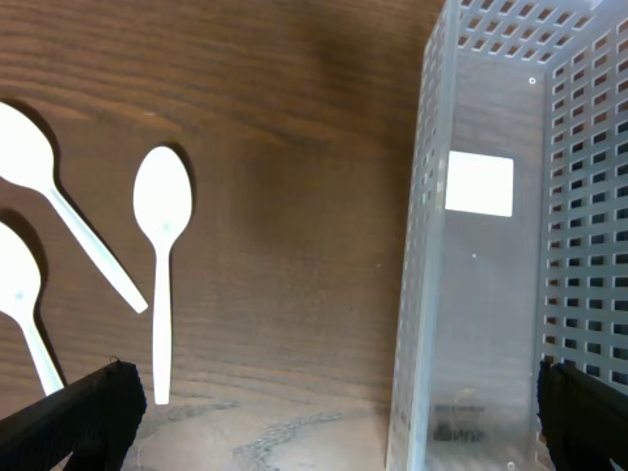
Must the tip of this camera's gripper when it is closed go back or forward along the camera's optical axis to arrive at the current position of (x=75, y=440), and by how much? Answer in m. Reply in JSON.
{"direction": "back", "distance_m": 0.019}

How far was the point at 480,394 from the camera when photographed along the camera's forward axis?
29.9cm

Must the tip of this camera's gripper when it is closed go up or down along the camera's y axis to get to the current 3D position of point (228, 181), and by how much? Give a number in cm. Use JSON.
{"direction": "up", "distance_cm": 7.2}

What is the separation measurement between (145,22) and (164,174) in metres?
0.11

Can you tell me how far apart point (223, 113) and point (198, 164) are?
0.04 m

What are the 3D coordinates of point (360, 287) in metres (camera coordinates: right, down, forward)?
(0.033, 0.037, 0.302)

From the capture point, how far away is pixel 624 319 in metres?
0.23

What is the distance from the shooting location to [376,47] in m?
0.32

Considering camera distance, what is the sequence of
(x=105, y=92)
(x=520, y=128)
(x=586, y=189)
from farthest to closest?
(x=520, y=128) > (x=105, y=92) > (x=586, y=189)

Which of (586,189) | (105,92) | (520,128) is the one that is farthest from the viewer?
(520,128)

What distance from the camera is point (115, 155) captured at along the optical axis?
11.76 inches

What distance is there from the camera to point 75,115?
300 millimetres

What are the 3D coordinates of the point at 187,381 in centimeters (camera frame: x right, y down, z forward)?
(-8.3, 9.7, 28.6)

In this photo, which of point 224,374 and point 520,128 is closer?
point 224,374

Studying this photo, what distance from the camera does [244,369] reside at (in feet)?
0.95

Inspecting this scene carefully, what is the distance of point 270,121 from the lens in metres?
0.31

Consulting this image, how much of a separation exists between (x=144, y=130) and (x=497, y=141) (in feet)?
0.85

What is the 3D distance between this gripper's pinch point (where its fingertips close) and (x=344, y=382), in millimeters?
211

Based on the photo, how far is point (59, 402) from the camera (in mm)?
74

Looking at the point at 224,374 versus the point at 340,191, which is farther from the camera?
the point at 340,191

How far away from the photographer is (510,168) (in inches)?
12.57

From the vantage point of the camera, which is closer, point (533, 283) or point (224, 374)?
point (224, 374)

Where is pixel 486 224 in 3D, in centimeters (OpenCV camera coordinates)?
(12.9, -0.8, 31.3)

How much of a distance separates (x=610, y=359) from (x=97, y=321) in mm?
318

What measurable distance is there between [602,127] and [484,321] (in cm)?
15.3

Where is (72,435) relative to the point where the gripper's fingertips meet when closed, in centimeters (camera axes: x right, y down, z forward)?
(-4.6, 0.1, -2.0)

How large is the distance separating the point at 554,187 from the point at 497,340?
0.398 ft
